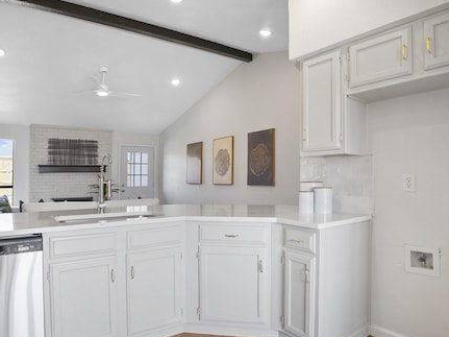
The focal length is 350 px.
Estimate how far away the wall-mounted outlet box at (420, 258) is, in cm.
243.4
